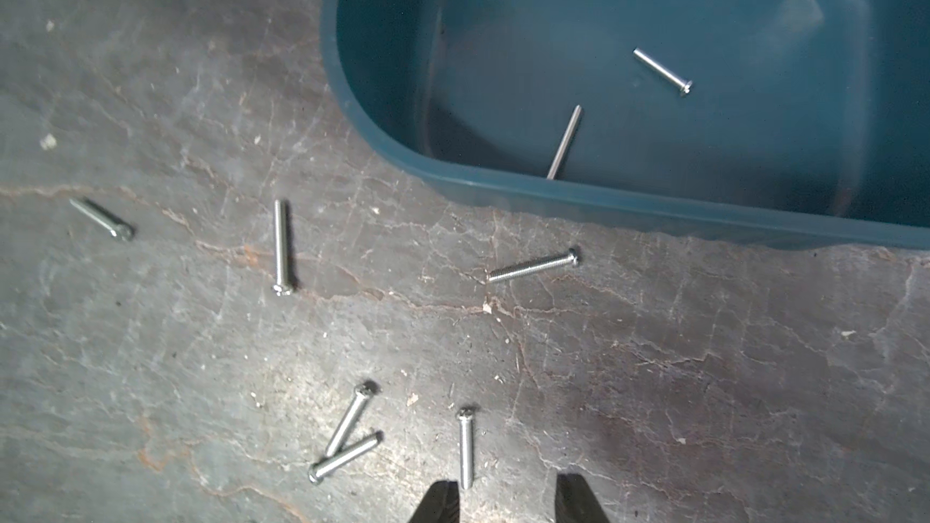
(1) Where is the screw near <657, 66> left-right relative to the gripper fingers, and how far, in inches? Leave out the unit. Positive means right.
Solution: 2.9
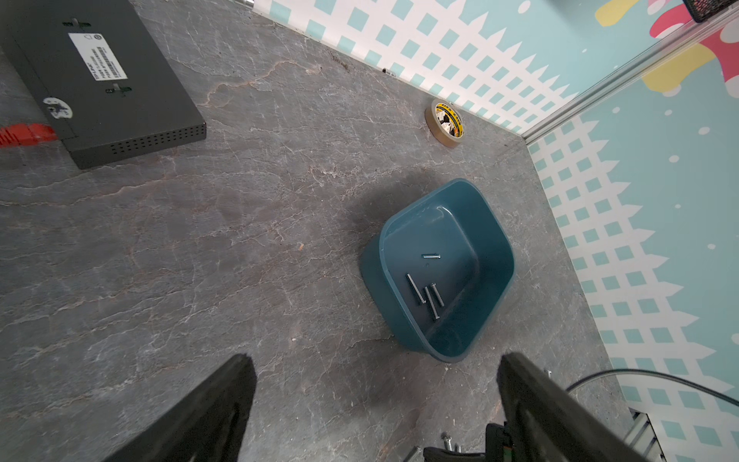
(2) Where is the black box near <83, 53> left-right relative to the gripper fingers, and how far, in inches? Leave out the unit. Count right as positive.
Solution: -9.5
